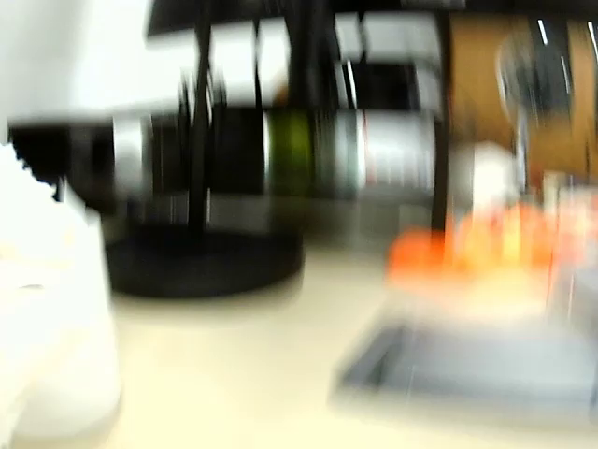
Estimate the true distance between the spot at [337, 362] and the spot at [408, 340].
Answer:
4.2 centimetres.
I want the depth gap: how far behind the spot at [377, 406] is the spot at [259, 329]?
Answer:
7.0 centimetres.
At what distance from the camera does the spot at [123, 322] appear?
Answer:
29.0 centimetres.
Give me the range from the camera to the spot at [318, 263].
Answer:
37.8 centimetres.
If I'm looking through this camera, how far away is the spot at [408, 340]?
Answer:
26.8 centimetres.
